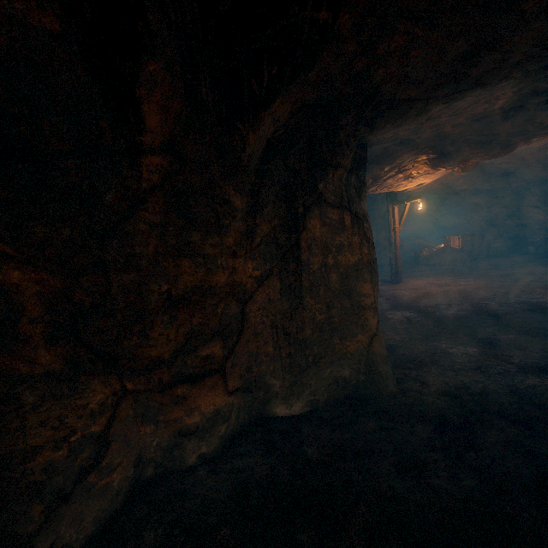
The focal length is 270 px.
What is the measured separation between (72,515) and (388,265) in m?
21.0

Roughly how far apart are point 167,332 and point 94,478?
165cm

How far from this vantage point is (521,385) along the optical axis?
452 cm

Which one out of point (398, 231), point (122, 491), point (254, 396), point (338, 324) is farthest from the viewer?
point (398, 231)

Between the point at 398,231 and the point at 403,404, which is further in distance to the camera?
the point at 398,231

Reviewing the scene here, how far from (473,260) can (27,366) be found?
23.3 metres

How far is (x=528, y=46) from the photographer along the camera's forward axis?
9.16 ft

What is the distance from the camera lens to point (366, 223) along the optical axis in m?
5.21

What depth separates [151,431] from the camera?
3.37m

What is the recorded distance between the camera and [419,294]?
1141 centimetres

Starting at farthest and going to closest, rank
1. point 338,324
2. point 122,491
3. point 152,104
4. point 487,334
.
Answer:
point 487,334
point 338,324
point 122,491
point 152,104

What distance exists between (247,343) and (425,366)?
3.85 m

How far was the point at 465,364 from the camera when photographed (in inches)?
213

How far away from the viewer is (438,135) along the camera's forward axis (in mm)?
7484

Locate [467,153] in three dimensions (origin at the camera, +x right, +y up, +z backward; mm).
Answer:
(6017, 3749, -8539)

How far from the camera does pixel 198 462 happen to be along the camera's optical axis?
3631 mm

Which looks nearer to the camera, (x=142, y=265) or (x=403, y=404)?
(x=142, y=265)

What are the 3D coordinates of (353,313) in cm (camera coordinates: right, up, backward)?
(142, -71, -491)

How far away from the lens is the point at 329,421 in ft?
13.9

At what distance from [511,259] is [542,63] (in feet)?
64.7

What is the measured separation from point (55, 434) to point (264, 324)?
2547mm

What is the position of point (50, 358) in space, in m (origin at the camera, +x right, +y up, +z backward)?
(-2.04, -0.77, -2.50)

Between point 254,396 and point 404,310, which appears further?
point 404,310
